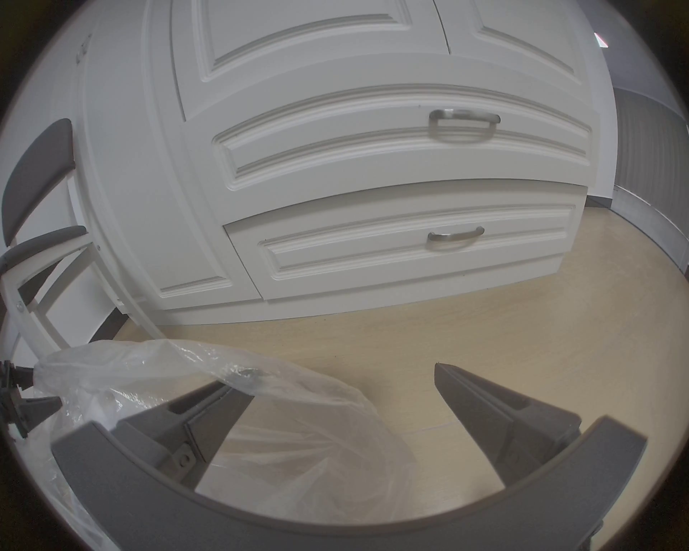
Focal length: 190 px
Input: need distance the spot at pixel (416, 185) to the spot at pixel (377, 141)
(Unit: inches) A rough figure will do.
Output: About 3 in.
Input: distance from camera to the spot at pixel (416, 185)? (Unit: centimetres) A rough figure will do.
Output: I'd say 24 cm.
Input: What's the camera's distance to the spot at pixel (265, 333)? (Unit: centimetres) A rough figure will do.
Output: Close to 42 cm.
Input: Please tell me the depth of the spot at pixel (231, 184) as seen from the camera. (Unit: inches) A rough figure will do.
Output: Looks like 9 in.
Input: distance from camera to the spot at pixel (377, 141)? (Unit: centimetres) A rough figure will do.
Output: Roughly 21 cm.
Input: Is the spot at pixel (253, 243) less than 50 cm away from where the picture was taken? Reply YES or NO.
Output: YES
